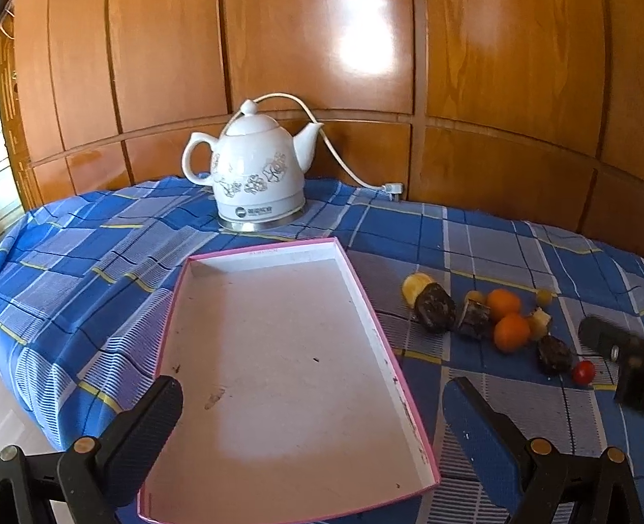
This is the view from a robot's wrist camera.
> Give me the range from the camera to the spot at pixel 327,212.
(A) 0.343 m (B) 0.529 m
(B)
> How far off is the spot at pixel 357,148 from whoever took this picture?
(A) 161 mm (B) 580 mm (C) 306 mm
(B)
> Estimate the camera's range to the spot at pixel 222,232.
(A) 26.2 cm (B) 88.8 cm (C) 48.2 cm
(C)
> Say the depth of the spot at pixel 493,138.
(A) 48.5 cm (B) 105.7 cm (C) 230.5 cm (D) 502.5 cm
(A)
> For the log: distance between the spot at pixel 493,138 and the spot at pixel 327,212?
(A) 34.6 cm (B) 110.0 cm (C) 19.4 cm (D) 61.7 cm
(A)
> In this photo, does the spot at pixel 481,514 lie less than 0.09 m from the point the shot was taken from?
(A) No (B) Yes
(A)
